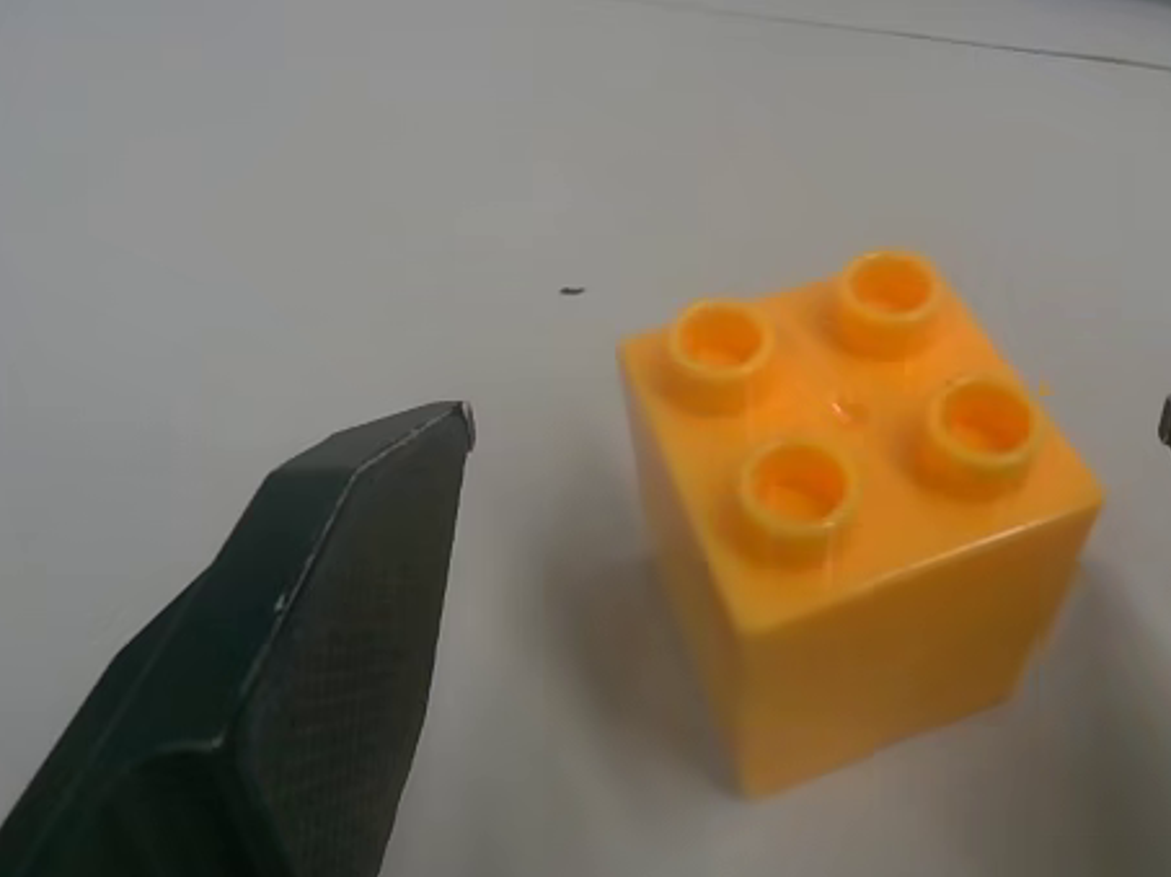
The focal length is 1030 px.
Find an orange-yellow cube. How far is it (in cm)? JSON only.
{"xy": [872, 510], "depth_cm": 8.9}
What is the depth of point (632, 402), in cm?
10.4
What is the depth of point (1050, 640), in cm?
11.3
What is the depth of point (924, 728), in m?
0.108
